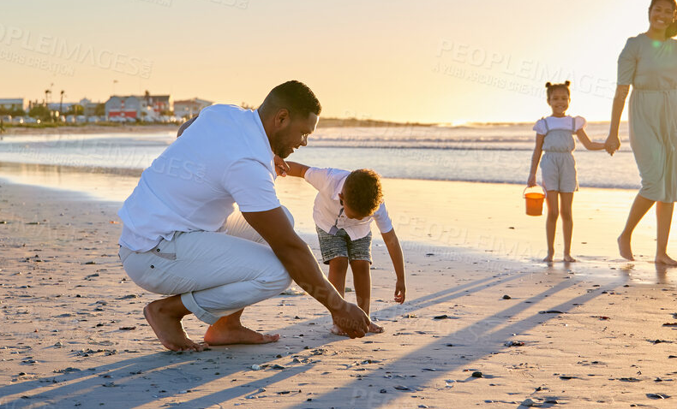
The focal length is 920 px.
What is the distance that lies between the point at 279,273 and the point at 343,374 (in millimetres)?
631

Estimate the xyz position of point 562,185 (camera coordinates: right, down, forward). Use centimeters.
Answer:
(198, -16, 794)

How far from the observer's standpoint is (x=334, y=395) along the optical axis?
4.01m

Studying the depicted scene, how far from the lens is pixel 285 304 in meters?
6.43

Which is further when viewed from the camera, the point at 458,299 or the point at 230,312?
the point at 458,299

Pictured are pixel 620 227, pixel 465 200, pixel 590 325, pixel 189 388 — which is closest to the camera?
pixel 189 388

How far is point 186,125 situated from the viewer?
189 inches

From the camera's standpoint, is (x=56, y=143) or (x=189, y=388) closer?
(x=189, y=388)

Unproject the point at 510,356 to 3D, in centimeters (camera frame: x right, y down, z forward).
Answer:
(87, 76, 461)

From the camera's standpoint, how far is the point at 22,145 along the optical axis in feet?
164

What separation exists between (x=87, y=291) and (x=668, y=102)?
4.83 meters

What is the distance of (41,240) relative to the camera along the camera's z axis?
995 centimetres

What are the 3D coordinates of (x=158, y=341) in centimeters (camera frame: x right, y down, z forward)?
(-95, 73, 522)

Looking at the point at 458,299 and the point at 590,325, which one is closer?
the point at 590,325

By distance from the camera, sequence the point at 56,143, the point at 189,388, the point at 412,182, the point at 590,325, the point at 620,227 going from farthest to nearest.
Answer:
1. the point at 56,143
2. the point at 412,182
3. the point at 620,227
4. the point at 590,325
5. the point at 189,388

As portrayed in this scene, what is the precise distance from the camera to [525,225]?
10.9 m

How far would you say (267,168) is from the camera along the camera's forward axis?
4.27 meters

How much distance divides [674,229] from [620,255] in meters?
2.54

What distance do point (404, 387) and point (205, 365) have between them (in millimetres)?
1049

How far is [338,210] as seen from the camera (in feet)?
18.5

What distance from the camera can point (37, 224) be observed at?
11.4 meters

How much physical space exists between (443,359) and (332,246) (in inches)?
54.2

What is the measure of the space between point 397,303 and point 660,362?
2.09m
